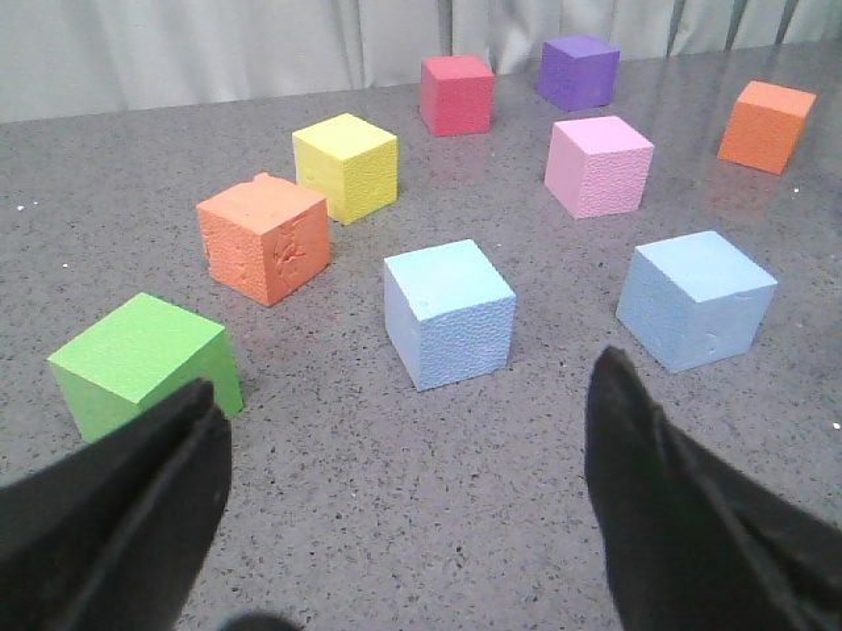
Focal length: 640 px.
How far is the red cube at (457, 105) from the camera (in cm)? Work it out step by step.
Actual size ≈ 8.0 cm
Edge pixels: (457, 55), (457, 134)
Apparent size = 134 - 55 = 79 px
Depth = focal length · actual size / apparent size = 640 · 8.0 / 79 = 64.8 cm
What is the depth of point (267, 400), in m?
0.376
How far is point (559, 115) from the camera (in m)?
0.709
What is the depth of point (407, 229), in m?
0.523
